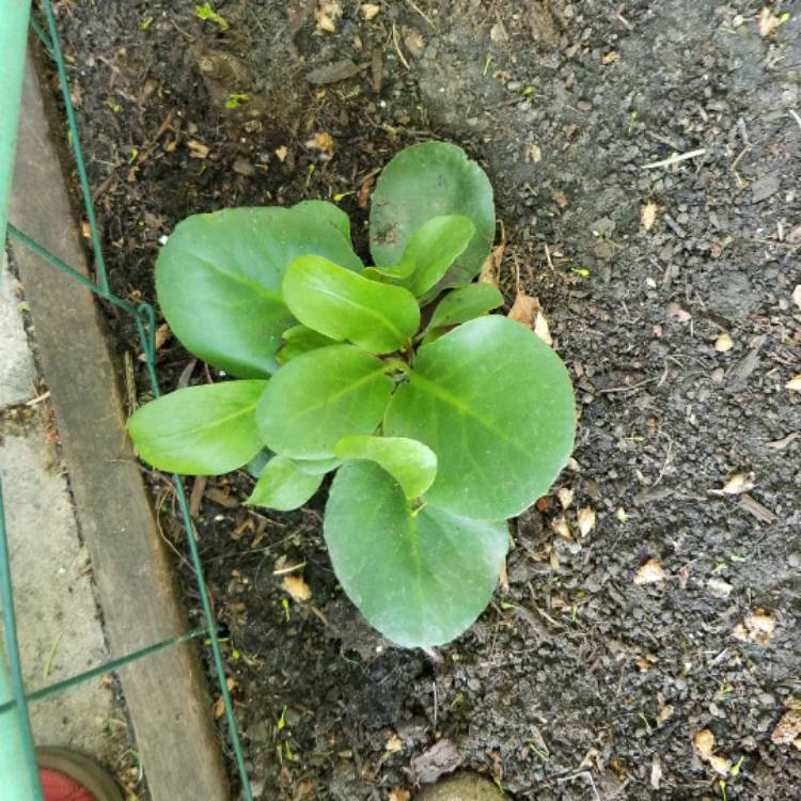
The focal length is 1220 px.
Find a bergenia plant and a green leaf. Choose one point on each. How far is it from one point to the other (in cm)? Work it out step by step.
Bergenia plant: at (367, 386), depth ≈ 74.3 cm
Green leaf: at (488, 415), depth ≈ 70.2 cm
Offset across the image ≈ 7.3 cm
Depth offset = 74.3 - 70.2 = 4.1 cm
Distance = √(offset across the image² + depth offset²) = √(7.3² + 4.1²) = 8.4 cm
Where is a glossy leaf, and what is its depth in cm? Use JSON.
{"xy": [239, 280], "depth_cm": 74.8}
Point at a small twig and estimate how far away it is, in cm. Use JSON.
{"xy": [674, 159], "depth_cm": 81.3}
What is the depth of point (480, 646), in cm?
83.1
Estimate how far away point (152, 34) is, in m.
0.846
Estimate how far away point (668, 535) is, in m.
0.816
